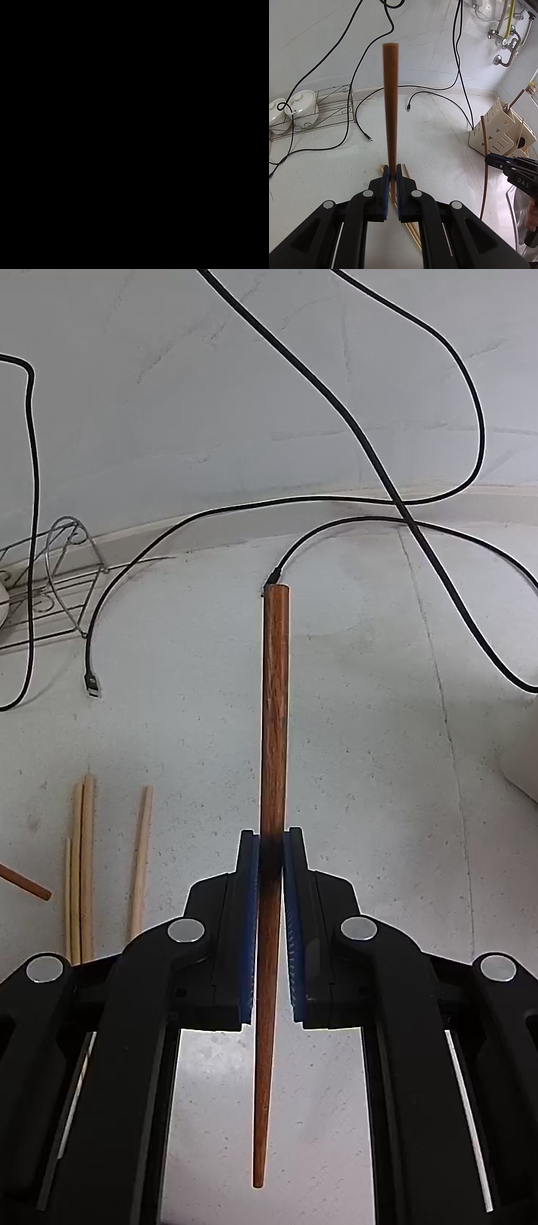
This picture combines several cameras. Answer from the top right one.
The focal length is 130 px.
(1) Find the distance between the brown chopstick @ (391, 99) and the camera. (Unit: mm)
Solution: Roughly 58 millimetres from the viewpoint.
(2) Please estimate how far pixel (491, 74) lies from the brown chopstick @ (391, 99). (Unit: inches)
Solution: I get 28.8 inches.
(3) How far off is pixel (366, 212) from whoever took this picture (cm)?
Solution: Around 6.3 centimetres.
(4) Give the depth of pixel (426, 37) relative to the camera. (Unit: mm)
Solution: Maybe 292 millimetres.
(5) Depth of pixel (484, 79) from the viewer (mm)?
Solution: About 530 millimetres.
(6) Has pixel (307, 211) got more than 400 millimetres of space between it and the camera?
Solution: no
